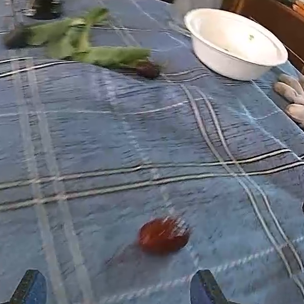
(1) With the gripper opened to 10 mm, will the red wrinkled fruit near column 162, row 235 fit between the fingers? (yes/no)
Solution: No
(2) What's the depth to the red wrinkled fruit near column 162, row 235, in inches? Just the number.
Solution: 6.8
